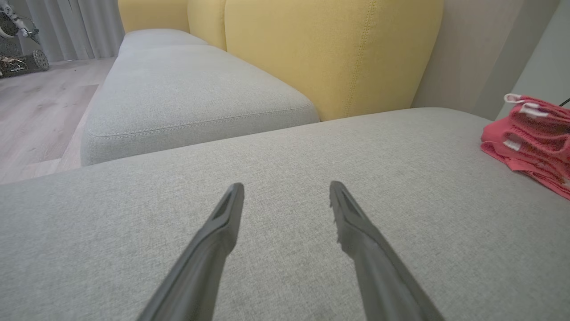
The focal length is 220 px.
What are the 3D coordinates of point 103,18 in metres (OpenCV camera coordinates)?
(-2.207, -1.848, 2.498)

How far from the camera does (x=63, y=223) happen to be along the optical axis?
0.582 ft

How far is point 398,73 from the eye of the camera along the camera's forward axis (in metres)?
0.586

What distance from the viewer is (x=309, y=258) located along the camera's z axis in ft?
0.523

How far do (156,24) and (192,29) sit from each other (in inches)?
15.86

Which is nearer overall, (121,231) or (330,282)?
(330,282)

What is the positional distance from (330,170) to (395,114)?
0.310 metres

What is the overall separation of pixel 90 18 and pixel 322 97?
3.417 meters

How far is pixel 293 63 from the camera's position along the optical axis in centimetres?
73.0

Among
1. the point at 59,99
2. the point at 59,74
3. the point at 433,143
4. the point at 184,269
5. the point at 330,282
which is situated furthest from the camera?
the point at 59,74

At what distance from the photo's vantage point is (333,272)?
15.2 cm

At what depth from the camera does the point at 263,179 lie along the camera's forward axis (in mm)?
233

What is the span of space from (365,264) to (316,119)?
58.7cm

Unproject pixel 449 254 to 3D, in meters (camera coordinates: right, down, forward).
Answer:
(0.130, 0.067, 0.168)

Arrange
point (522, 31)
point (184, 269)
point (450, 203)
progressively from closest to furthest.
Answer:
point (184, 269)
point (450, 203)
point (522, 31)

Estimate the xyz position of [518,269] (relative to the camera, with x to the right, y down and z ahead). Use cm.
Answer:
(18.5, 7.9, 16.1)

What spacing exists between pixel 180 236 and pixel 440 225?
22.2 centimetres

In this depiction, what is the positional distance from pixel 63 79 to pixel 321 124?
2.601m

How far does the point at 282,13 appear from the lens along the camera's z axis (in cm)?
72.5

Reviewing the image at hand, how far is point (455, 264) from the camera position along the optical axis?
0.162 m

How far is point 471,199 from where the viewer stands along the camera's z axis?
222 mm

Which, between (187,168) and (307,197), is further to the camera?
(187,168)

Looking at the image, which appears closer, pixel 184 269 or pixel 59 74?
pixel 184 269
